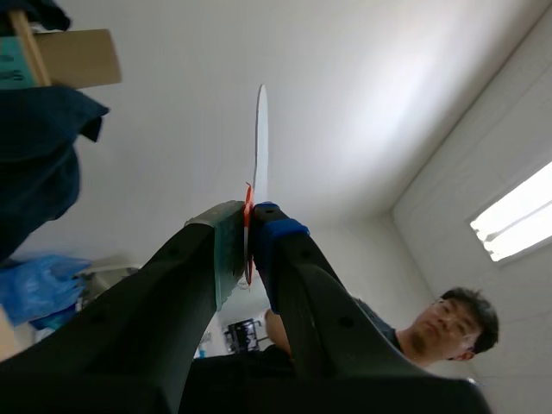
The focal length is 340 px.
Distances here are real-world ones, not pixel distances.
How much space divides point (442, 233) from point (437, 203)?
0.616 feet

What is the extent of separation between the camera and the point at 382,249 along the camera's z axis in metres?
2.468

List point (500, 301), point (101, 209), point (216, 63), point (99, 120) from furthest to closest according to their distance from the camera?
point (500, 301) > point (101, 209) > point (216, 63) > point (99, 120)

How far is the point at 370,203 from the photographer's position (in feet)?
7.644

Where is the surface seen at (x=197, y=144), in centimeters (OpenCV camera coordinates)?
(-32.4, -23.6, 131.0)

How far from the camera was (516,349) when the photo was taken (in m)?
1.771

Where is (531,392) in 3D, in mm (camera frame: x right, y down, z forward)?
(1314, 987, 1749)

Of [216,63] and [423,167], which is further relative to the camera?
[423,167]

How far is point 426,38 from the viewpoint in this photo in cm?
117.2

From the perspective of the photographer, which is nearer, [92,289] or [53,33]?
[53,33]

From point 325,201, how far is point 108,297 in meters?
2.051

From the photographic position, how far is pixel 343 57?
1.140 m

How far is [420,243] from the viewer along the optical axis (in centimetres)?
231.9

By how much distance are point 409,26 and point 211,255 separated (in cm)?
125.5

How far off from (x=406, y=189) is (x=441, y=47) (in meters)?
1.199

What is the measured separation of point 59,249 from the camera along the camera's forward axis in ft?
5.270

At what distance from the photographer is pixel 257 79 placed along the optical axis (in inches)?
43.89
